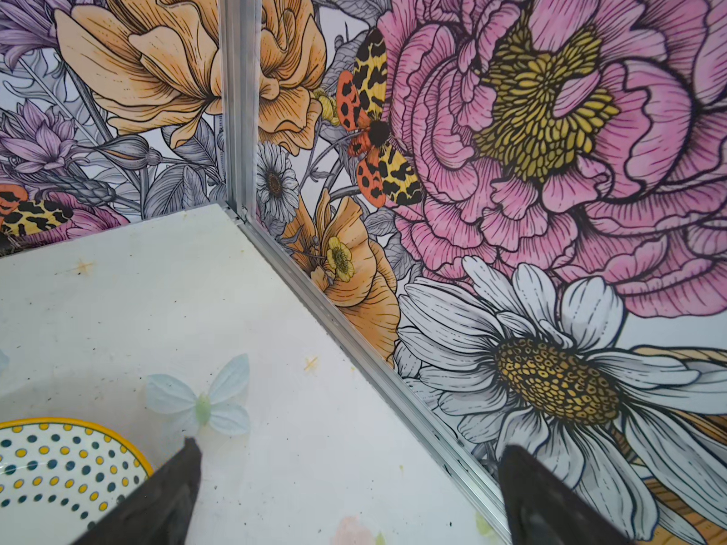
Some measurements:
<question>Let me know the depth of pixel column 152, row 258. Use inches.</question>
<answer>About 16.4 in.</answer>
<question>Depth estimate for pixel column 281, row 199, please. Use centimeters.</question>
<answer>About 51.1 cm.</answer>
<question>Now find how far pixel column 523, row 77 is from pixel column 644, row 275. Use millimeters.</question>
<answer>About 156 mm.</answer>
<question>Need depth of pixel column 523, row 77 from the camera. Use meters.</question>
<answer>About 0.232 m.</answer>
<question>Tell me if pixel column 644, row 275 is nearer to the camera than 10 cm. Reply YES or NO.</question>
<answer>NO.</answer>
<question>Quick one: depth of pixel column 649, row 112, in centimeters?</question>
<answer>About 19.6 cm.</answer>
